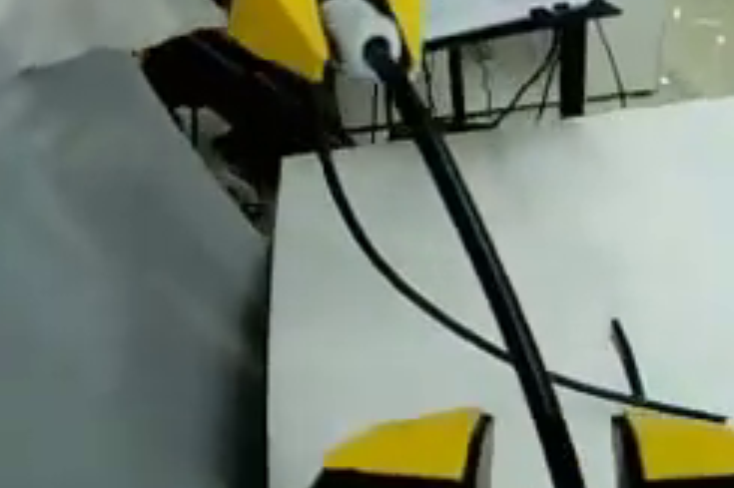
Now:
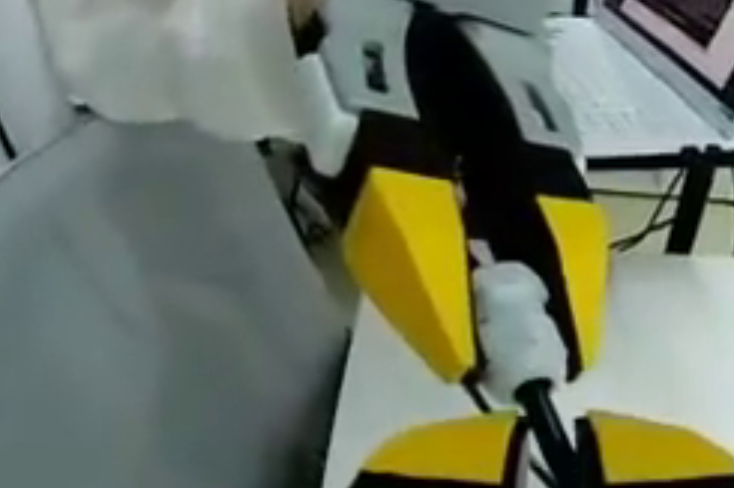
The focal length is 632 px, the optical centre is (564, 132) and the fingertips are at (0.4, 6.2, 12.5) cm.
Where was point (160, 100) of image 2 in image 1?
[70, 31]
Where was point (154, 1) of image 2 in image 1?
out of view
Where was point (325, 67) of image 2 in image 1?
out of view
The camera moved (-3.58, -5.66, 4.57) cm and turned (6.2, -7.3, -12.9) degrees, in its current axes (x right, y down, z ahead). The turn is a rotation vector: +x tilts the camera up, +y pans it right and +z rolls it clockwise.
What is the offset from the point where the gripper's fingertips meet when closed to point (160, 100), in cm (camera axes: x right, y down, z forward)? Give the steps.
Match in image 1: (70, 31)
Lens distortion: too large to triangulate
Estimated depth ≈ 26.3 cm
Right of the camera ≈ -19.7 cm
Down from the camera ≈ -1.6 cm
From the fingertips = (right, down, depth) − fingertips = (-19.7, -1.6, 26.3) − (0.4, 6.2, 12.5) = (-20.1, -7.8, 13.8) cm
Between the fingers? no
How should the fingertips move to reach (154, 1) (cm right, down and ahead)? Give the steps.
Match in image 1: out of view, so can't triangulate
Estimated depth ≈ 24.3 cm
Right of the camera ≈ -19.0 cm
Down from the camera ≈ -6.1 cm
From the fingertips = (right, down, depth) − fingertips = (-19.0, -6.1, 24.3) − (0.4, 6.2, 12.5) = (-19.4, -12.3, 11.8) cm
Between the fingers? no
